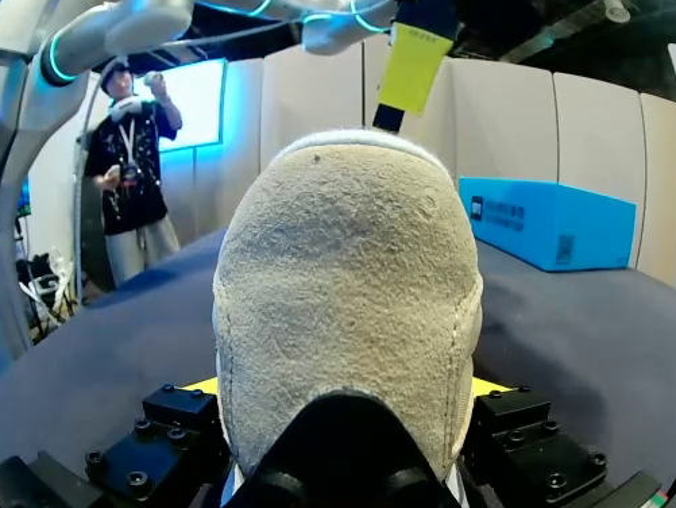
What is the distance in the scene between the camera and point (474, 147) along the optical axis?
171.4 cm

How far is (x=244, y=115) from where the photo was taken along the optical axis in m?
1.799

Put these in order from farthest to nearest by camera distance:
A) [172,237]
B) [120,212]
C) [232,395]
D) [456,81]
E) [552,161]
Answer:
[456,81] → [552,161] → [172,237] → [120,212] → [232,395]

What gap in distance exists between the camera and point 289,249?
0.199 feet

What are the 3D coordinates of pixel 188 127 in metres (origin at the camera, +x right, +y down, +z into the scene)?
(-1.047, -0.891, 1.647)

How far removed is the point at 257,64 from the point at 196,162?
86.4 cm

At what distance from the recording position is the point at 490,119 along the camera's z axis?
160.6cm

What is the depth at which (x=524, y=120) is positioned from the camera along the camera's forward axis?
1508 millimetres

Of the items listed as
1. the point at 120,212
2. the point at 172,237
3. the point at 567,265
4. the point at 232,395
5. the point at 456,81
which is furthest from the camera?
the point at 456,81

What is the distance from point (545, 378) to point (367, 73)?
1.766m

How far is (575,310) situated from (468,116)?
188.5cm

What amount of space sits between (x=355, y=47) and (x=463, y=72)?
810 mm

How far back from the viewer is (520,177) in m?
1.632

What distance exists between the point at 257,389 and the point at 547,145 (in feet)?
7.260

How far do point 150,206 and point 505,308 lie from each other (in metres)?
1.445

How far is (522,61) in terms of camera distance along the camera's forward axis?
345.2 cm

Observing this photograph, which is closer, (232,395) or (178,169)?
(232,395)

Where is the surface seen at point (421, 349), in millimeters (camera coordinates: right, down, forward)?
(18, 21, 57)

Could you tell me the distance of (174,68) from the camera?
1480mm

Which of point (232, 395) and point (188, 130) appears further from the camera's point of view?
point (188, 130)

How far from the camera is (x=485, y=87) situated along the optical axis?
155.5 cm

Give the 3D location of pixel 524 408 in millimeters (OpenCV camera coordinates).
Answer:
(56, 46, 62)

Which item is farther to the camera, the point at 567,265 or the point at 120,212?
the point at 120,212
